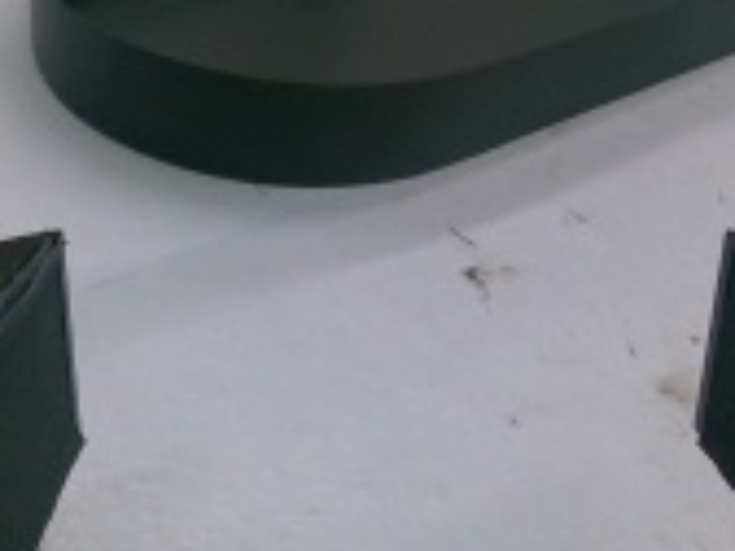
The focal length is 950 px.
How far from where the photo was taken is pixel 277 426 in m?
0.19

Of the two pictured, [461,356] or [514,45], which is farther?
[514,45]

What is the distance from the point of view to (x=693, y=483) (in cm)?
19.2

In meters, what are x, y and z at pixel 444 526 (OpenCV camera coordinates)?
(0.014, 0.046, 0.175)

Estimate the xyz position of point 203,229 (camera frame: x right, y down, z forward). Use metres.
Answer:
(-0.040, -0.011, 0.229)

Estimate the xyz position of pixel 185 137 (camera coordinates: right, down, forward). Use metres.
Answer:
(-0.046, -0.035, 0.240)

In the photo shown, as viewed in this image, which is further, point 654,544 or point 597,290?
point 597,290

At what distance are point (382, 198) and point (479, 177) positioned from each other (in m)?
0.03

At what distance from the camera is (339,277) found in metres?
0.22

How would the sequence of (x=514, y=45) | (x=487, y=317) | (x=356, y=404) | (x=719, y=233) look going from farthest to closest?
(x=514, y=45)
(x=719, y=233)
(x=487, y=317)
(x=356, y=404)

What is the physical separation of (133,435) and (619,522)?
0.307ft

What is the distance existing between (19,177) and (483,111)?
122mm

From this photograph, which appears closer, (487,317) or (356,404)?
(356,404)

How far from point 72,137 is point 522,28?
0.539 ft

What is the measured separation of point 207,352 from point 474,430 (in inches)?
2.26

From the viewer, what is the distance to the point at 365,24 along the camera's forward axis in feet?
1.04

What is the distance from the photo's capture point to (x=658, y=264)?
0.24 metres

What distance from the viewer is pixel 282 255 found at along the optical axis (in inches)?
8.88

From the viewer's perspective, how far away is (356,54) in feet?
0.99

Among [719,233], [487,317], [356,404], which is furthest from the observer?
[719,233]

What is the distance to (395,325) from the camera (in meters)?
0.21

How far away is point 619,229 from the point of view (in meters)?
0.25

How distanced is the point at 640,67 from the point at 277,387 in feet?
0.57
